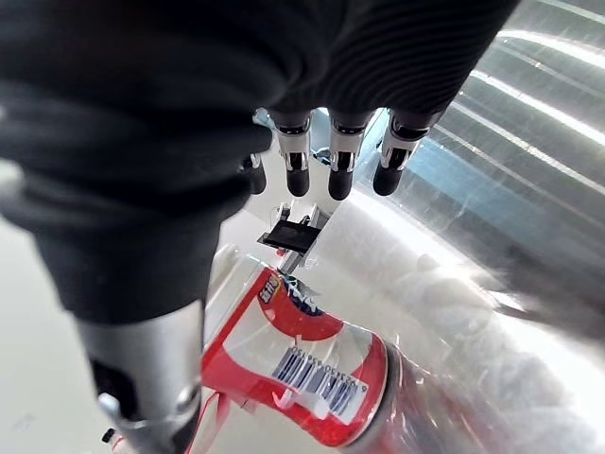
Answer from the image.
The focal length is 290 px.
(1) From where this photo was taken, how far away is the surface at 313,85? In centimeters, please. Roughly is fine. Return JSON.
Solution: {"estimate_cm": 8}
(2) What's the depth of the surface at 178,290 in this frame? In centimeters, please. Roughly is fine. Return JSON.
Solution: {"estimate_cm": 6}
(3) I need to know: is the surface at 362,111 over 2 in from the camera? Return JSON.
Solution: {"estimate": true}
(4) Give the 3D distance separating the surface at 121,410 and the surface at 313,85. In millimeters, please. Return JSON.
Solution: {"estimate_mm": 96}
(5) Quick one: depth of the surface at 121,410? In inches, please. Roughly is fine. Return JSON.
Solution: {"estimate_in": 3}
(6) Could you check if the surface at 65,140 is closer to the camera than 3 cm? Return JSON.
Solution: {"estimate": false}
